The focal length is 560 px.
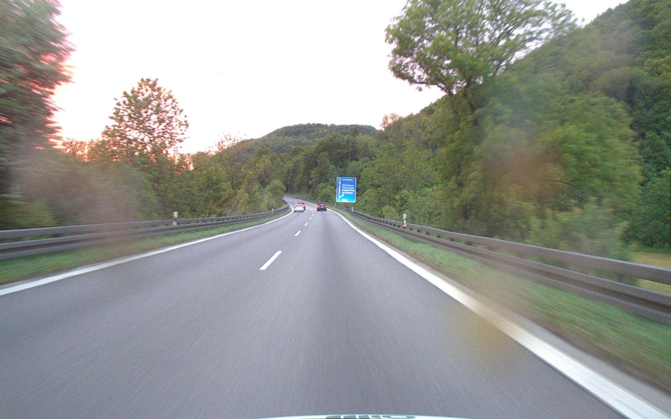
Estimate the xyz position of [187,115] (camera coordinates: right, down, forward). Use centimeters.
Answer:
(-1305, -739, 4797)

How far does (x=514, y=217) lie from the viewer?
1016 inches

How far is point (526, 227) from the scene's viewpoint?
2535 centimetres

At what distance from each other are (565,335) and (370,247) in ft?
50.2

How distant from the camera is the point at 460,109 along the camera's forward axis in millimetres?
35629

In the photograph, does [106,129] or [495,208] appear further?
[106,129]

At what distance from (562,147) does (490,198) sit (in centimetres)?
460

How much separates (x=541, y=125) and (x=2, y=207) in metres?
25.9

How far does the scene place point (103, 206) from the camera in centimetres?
2473

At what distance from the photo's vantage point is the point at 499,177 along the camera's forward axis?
32096 millimetres

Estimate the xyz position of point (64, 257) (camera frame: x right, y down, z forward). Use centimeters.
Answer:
(-661, 116, 1350)

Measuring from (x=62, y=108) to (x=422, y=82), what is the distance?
25716 mm

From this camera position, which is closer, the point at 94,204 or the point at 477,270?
the point at 477,270

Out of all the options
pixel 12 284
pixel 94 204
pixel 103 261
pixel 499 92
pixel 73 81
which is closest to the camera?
pixel 12 284

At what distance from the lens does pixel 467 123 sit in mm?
36618

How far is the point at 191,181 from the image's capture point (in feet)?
159

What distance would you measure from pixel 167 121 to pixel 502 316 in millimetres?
40979

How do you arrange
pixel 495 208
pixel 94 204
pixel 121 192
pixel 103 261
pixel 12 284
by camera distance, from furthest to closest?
pixel 495 208 → pixel 121 192 → pixel 94 204 → pixel 103 261 → pixel 12 284

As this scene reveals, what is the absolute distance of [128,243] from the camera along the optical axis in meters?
18.2

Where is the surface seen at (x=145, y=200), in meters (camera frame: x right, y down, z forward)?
(-10.98, -0.30, 31.79)

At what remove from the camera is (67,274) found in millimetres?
12169

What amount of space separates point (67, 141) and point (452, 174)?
2658cm

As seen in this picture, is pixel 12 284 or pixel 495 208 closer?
pixel 12 284
